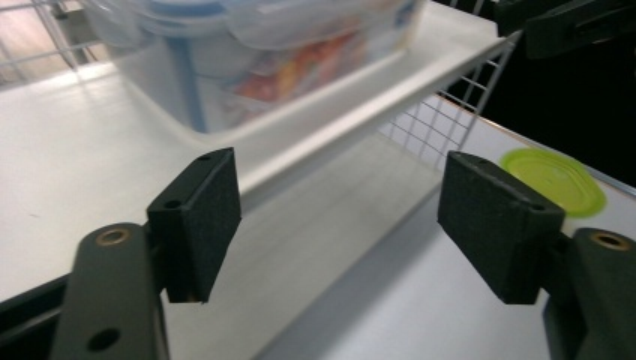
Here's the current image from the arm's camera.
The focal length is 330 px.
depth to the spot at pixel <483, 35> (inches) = 10.8
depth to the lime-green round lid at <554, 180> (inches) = 16.3
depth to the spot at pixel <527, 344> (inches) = 11.8
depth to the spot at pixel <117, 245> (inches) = 2.7
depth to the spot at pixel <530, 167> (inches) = 16.8
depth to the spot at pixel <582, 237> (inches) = 2.7
